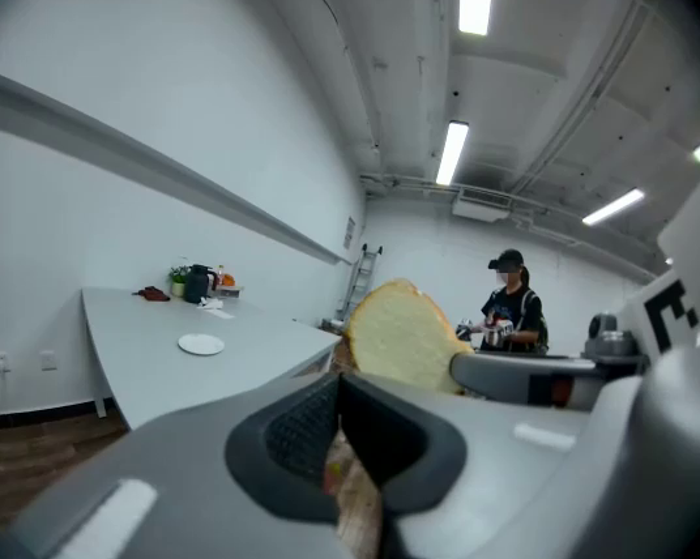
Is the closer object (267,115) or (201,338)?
(201,338)

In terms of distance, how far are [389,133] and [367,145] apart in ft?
1.16

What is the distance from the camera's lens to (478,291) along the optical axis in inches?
130.64

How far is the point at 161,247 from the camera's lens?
2.682 ft

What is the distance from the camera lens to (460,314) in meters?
3.35

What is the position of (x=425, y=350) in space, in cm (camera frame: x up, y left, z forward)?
(-6.4, -6.8, 16.8)

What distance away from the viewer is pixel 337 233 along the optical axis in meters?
2.84

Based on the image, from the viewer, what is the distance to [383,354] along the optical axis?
0.18 m

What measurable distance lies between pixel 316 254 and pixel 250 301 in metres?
1.26

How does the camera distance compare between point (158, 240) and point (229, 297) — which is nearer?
point (158, 240)

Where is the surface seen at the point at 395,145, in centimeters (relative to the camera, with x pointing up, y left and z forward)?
(199.4, -70.6, 259.8)

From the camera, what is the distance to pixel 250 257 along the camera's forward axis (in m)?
1.53

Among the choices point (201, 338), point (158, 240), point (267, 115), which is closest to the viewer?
point (201, 338)

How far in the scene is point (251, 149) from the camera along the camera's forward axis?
1102mm

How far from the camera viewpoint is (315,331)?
1.07 m

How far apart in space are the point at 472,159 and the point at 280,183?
9.419 ft

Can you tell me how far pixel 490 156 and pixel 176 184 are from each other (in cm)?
364.2

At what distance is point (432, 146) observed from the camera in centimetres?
238.6

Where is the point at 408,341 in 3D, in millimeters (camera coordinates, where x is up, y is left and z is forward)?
(-57, -54, 177)

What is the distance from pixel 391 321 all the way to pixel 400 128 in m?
2.98

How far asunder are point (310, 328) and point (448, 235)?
3428mm

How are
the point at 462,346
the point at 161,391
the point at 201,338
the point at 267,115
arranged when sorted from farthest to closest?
the point at 267,115, the point at 201,338, the point at 161,391, the point at 462,346

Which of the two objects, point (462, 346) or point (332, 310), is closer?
point (462, 346)
